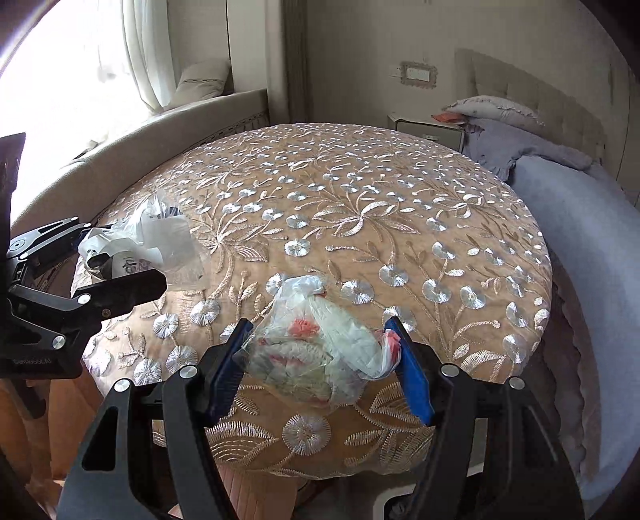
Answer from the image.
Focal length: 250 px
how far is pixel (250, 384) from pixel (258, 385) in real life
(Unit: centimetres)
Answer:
0.5 cm
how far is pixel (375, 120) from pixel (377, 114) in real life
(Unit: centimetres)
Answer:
5.2 cm
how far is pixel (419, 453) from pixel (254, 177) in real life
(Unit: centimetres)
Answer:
37.4 cm
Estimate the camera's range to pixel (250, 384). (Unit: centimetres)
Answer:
12.7 cm
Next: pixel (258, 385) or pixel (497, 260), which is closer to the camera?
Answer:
Pixel (258, 385)
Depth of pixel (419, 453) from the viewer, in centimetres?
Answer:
9.3 cm
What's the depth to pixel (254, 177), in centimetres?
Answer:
34.8 cm
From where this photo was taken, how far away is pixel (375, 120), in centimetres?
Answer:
155.8 cm
